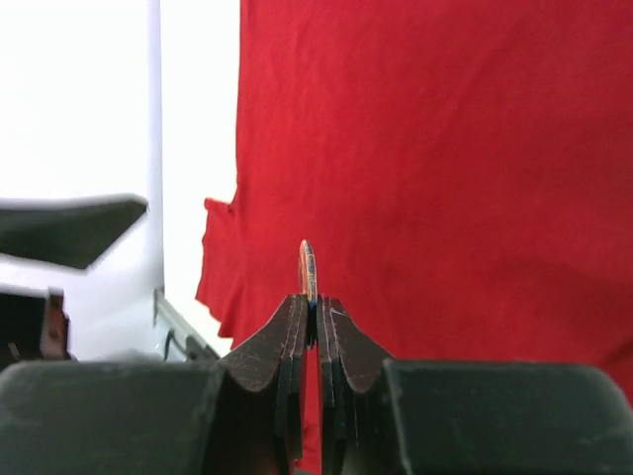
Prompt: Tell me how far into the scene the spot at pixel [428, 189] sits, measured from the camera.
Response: roughly 29.1 cm

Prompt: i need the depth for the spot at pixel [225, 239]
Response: roughly 55.7 cm

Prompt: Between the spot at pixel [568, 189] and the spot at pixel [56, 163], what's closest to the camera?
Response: the spot at pixel [568, 189]

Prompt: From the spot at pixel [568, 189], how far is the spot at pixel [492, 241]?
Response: roughly 5.5 cm

